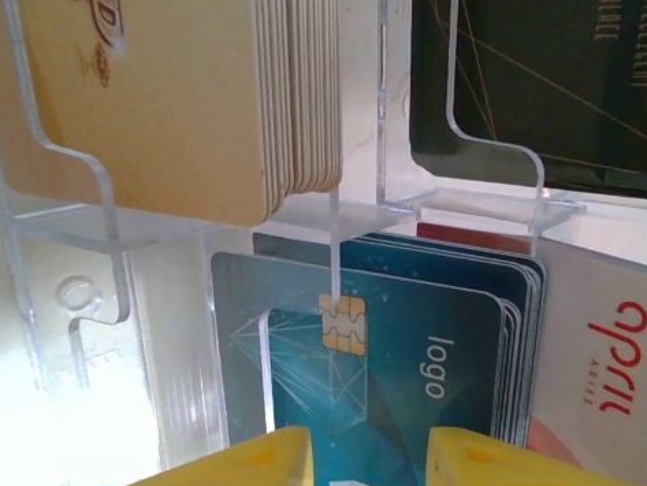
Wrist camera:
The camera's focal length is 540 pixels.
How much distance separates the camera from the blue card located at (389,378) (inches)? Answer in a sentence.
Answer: The camera sees the blue card located at (389,378) at a depth of 3.6 in.
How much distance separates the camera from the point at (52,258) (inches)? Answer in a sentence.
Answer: The camera sees the point at (52,258) at a depth of 4.2 in.
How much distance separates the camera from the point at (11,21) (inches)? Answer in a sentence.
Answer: The camera sees the point at (11,21) at a depth of 3.2 in.
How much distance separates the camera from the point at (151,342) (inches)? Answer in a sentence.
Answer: The camera sees the point at (151,342) at a depth of 4.9 in.
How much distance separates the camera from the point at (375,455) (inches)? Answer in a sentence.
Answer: The camera sees the point at (375,455) at a depth of 3.9 in.
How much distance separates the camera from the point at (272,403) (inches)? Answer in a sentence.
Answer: The camera sees the point at (272,403) at a depth of 4.1 in.
